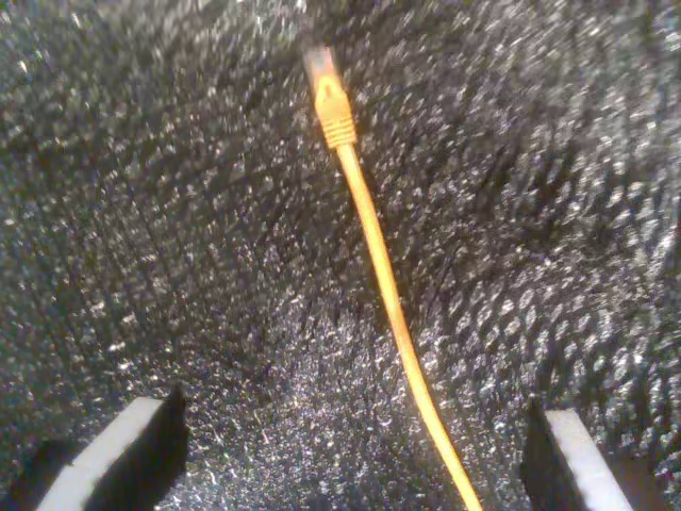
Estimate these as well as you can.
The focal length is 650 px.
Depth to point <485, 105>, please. ~25.0cm.
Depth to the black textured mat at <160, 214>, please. ~25.6cm.
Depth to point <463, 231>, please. ~25.8cm.
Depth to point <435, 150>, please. ~25.4cm.
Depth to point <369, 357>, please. ~26.6cm.
